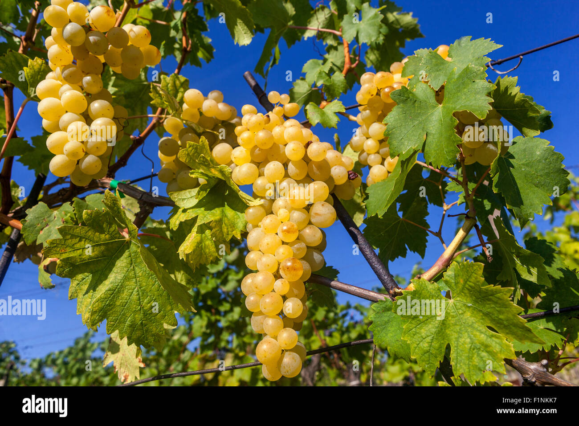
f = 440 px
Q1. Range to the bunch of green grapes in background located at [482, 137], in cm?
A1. Depth: 34.3 cm.

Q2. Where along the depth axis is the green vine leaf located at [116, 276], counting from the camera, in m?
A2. Around 0.355 m.

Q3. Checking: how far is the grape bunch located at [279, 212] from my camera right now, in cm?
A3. Close to 34.1 cm.

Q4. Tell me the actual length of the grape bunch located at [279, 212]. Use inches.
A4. I'd say 8.7 in.

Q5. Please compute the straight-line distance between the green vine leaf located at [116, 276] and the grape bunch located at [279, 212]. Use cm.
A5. Close to 14.3 cm.

